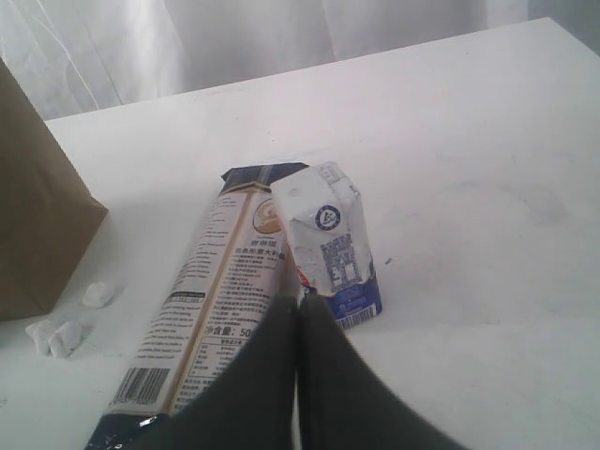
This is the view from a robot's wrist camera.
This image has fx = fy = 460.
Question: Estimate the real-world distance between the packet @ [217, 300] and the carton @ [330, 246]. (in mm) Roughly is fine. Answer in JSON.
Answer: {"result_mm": 106}

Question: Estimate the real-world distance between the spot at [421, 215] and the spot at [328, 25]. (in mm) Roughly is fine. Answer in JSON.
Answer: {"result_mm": 468}

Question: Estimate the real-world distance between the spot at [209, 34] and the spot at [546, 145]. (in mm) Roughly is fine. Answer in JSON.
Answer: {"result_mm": 560}

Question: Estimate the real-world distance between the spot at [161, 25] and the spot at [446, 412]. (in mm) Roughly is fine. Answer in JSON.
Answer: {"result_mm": 728}

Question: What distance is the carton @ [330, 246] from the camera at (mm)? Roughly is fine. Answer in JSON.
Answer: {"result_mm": 263}

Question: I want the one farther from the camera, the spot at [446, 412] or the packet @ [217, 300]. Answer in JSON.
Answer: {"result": "packet @ [217, 300]"}

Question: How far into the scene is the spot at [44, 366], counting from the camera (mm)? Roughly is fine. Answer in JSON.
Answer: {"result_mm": 350}

